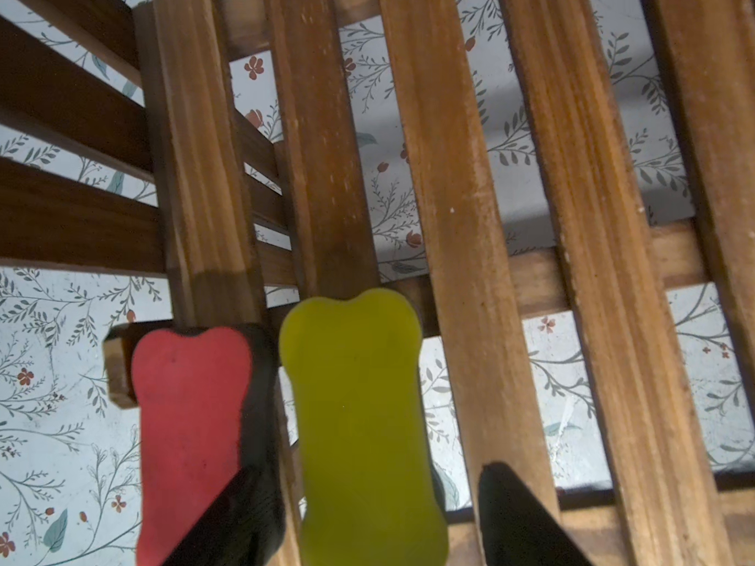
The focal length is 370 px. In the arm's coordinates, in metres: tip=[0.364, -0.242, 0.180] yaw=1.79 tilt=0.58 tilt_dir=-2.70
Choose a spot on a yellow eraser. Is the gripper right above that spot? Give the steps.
Yellow eraser: pixel (356, 399)
Where the gripper would land: (369, 481)
Offset right in the image ≈ -0.003 m
Offset up in the image ≈ 0.019 m
Image right, in the arm's axes = (cos(yaw), sin(yaw)) = (cos(1.79), sin(1.79)) = (-0.217, 0.976)
Image up, in the arm's axes = (-sin(yaw), cos(yaw)) = (-0.976, -0.217)
Move = offset right × image right + offset up × image up = -0.003 × (-0.217, 0.976) + 0.019 × (-0.976, -0.217) = (-0.018, -0.007) m
Goal = tip + move = (0.364, -0.242) + (-0.018, -0.007) = (0.346, -0.249) m
Distance to move = √((-0.018)² + (-0.007)²) = 0.019 m
Lined up (within 0.02 m)? 0.019 < 0.02, so yes
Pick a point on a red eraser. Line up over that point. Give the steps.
Red eraser: pixel (184, 430)
Where the gripper would land: (369, 481)
Offset right in the image ≈ -0.052 m
Offset up in the image ≈ 0.010 m
Image right, in the arm's axes = (cos(yaw), sin(yaw)) = (cos(1.79), sin(1.79)) = (-0.217, 0.976)
Image up, in the arm's axes = (-sin(yaw), cos(yaw)) = (-0.976, -0.217)
Move = offset right × image right + offset up × image up = -0.052 × (-0.217, 0.976) + 0.010 × (-0.976, -0.217) = (0.002, -0.053) m
Goal = tip + move = (0.364, -0.242) + (0.002, -0.053) = (0.366, -0.295) m
Distance to move = √(0.002² + (-0.053)²) = 0.053 m
Lined up before moving (within 0.02 m)? 0.053 ≥ 0.02, so no
